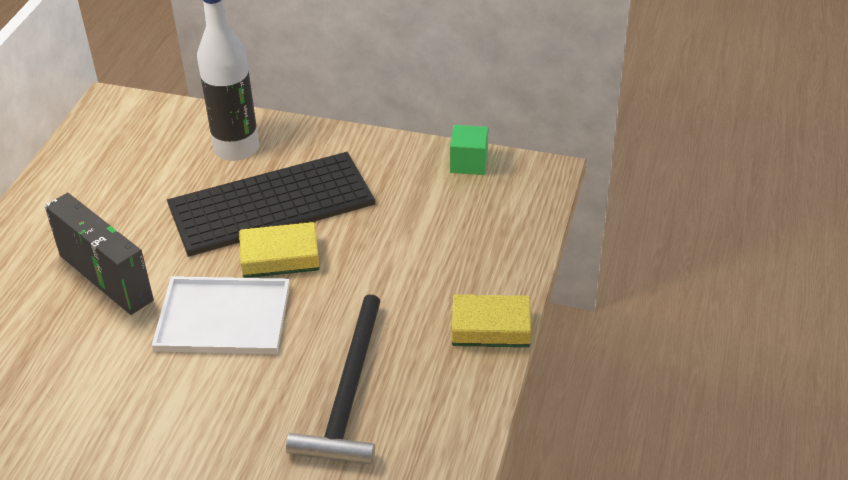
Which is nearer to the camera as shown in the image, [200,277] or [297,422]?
[297,422]

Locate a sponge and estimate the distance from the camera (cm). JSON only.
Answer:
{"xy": [278, 250], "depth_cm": 177.5}

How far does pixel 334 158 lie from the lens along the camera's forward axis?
195.8 cm

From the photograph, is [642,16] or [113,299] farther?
[642,16]

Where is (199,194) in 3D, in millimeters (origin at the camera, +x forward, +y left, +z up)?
(1895, 352, 71)

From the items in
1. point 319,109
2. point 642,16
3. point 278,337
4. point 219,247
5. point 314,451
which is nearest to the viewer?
point 314,451

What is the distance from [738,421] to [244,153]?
1.181m

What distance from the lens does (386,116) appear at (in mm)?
2491

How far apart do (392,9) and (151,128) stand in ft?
1.773

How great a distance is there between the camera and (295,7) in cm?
236.6

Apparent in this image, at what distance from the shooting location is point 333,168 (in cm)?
193.5

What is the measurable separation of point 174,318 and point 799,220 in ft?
5.724

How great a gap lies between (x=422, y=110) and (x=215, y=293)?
834 mm

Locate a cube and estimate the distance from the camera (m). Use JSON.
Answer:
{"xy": [468, 149], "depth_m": 1.909}

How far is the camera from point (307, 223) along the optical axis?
181.7 centimetres

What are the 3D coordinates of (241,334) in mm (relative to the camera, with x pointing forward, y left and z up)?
(1696, 256, -133)

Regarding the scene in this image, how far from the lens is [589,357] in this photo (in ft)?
8.563

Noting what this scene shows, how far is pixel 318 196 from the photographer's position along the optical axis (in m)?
1.886

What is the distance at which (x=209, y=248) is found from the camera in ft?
5.969
